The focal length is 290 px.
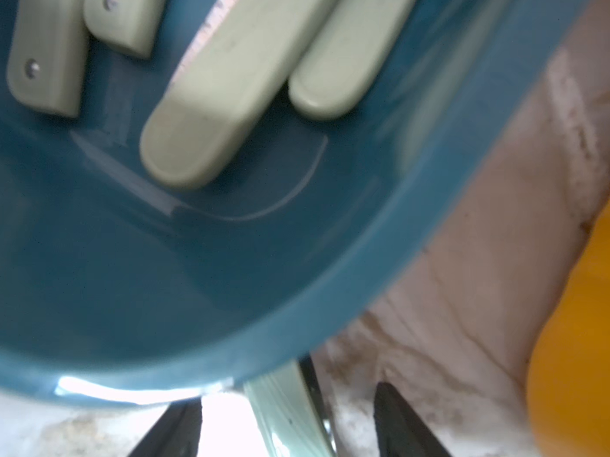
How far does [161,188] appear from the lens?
0.310ft

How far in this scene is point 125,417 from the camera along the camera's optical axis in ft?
0.346

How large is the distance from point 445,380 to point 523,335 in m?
0.027

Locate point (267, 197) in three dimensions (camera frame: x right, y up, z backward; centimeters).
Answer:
(-1.2, 0.9, -9.3)

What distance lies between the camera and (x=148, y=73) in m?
0.093

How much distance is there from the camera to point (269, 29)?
0.072 metres

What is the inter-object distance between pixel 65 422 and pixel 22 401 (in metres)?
0.019

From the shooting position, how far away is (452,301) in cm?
9.6

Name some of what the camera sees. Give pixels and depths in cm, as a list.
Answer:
- mint-blue knife (284, 429): 9.7 cm

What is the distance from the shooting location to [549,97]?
0.092m

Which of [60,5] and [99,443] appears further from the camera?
[99,443]

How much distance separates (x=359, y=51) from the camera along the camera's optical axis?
7.9 cm

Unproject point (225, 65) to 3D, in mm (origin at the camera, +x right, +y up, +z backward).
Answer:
(-20, 38, -73)

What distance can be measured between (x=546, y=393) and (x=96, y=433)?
149mm

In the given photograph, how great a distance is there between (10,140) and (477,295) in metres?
0.150

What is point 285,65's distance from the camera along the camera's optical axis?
7.5 cm

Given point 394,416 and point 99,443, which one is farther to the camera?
point 99,443
